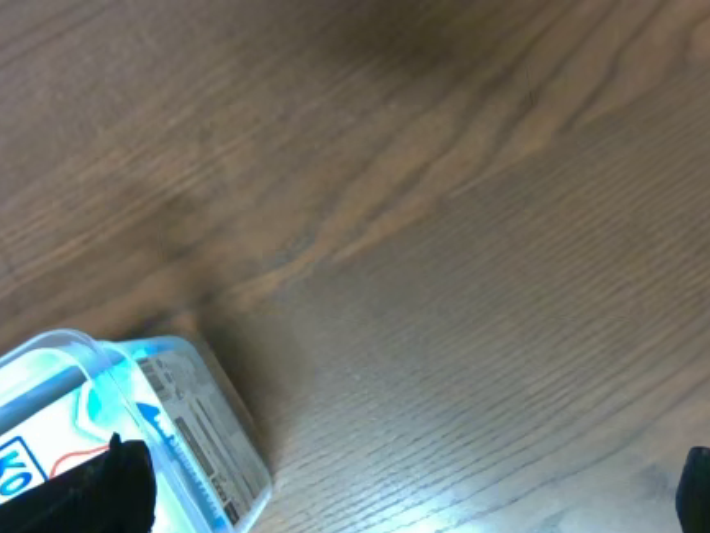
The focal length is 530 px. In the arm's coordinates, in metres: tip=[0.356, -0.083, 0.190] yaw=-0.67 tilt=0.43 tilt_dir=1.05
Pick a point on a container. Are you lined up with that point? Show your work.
Container: at (20, 423)
Spot straight below the gripper: (441, 356)
Gap right in the image ≈ -0.222 m
Gap up in the image ≈ -0.035 m
Image right, in the arm's axes = (cos(yaw), sin(yaw)) = (cos(-0.67), sin(-0.67)) = (0.784, -0.621)
Image up, in the arm's axes = (-sin(yaw), cos(yaw)) = (0.621, 0.784)
Move = gap right * image right + gap up * image up = -0.222 * (0.784, -0.621) + (-0.035) * (0.621, 0.784) = (-0.196, 0.110) m
Goal = tip + move = (0.356, -0.083) + (-0.196, 0.110) = (0.160, 0.027) m
Length of the move = sqrt((-0.196)^2 + 0.110^2) = 0.225 m
Lined up (within 0.02 m)? 0.225 >= 0.02, so no
